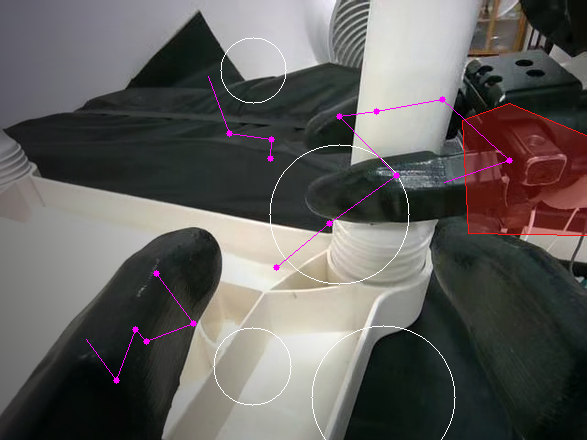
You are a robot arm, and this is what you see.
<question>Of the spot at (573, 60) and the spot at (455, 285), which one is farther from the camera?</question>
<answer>the spot at (573, 60)</answer>
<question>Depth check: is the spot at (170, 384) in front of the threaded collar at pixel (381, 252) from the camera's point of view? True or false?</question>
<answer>true</answer>
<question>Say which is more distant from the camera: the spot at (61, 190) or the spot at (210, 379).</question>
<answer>the spot at (61, 190)</answer>
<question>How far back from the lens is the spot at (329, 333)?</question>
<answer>20.3 cm</answer>
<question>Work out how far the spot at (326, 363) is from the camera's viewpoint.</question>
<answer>18.7 cm</answer>
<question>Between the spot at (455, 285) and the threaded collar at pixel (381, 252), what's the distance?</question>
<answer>8.8 cm</answer>
